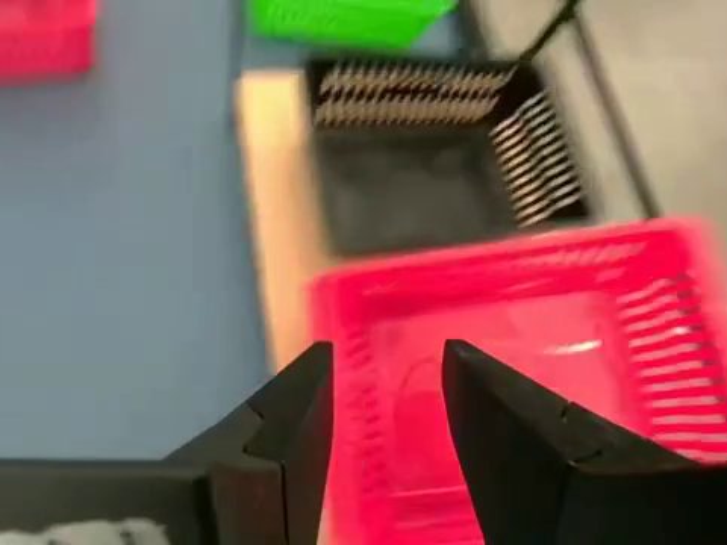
The spot at 305,194 vs the spot at 592,270: how much deeper into the scene is the first? Report lengths in cm. -> Close to 4.4 centimetres.
What's the z-distance of the spot at 688,417 from the camera? Report lengths in cm. -> Approximately 22.1 centimetres.
What's the camera depth reading for the spot at 79,415? Report lengths in cm. -> It's roughly 25.2 centimetres from the lens.
